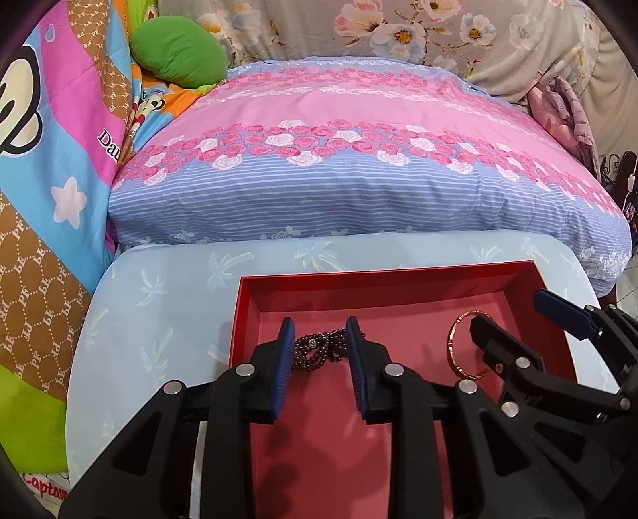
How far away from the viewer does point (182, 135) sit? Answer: 325 millimetres
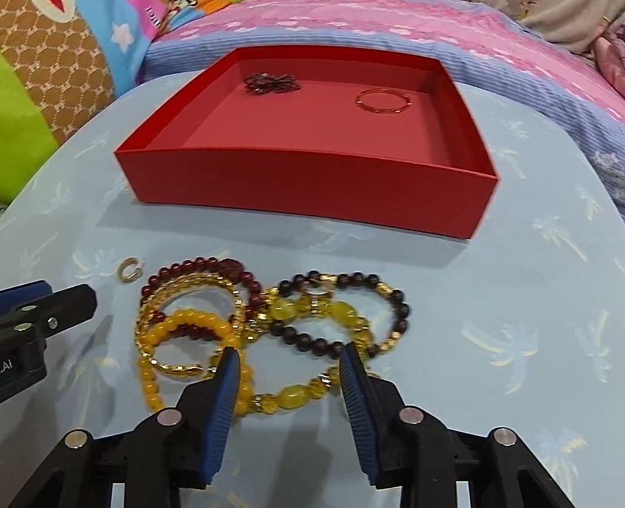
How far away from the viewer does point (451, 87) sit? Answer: 249 millimetres
